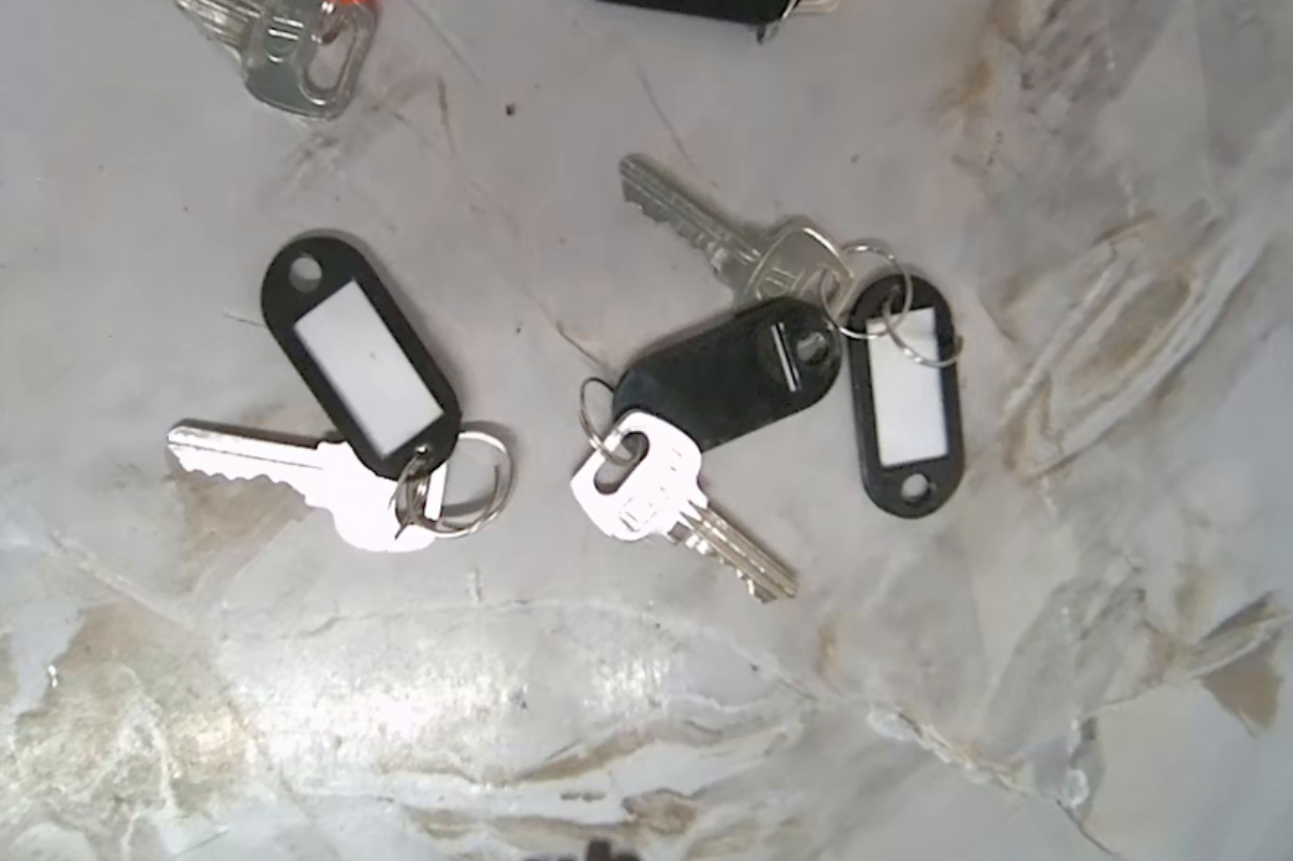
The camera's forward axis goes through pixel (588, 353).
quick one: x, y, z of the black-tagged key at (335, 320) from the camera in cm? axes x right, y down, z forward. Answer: (-4.7, -0.5, 18.7)
